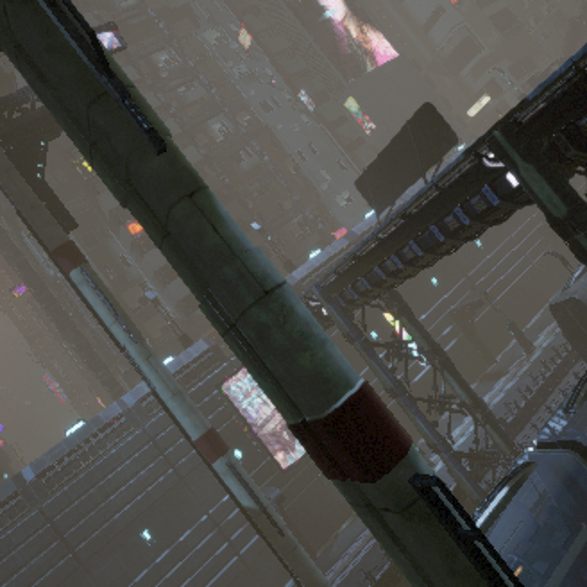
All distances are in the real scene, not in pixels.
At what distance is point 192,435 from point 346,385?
15.8 m

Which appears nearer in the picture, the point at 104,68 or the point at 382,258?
the point at 104,68

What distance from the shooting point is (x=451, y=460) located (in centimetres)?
2417

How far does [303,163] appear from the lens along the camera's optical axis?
55.7 meters

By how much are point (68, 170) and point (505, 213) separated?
142 feet

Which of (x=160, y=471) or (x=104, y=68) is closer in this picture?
(x=104, y=68)

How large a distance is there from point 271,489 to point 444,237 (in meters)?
21.5

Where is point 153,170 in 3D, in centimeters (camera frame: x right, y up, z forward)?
(-190, 175, 808)

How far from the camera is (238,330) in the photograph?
908 cm

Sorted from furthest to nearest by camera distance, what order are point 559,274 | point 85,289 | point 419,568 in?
point 559,274 > point 85,289 > point 419,568

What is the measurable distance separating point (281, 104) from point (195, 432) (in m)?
42.0

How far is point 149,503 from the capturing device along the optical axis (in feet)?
109

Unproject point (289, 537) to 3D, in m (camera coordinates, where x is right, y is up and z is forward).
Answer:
(0.01, -8.97, 22.52)

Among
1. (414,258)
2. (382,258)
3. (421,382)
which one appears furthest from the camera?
(421,382)

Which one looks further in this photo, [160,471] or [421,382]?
[421,382]

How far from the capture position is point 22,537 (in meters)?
31.5

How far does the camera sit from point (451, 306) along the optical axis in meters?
41.6

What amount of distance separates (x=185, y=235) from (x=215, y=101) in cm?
4827

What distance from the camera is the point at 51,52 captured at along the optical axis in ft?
26.7

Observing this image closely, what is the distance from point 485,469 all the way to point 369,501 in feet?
68.6

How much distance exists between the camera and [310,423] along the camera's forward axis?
28.0ft

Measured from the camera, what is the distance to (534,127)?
11.2 m

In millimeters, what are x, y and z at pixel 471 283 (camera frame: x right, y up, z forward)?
(13740, 902, 42512)
